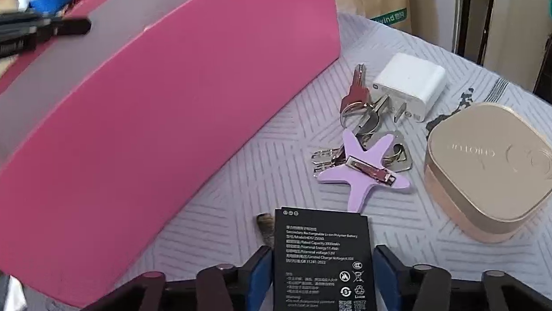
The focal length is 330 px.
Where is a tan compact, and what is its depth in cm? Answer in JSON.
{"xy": [492, 171], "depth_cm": 15.6}
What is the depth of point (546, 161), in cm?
15.4
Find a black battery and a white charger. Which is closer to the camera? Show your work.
Black battery: pixel (323, 283), depth ≈ 12.5 cm
White charger: pixel (414, 83), depth ≈ 20.9 cm
Compare the depths: 12.5 < 20.9
Closer to the camera: black battery
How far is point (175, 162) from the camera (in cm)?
18.3
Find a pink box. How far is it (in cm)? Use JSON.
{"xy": [104, 129], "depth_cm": 13.4}
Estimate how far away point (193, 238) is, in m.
0.190
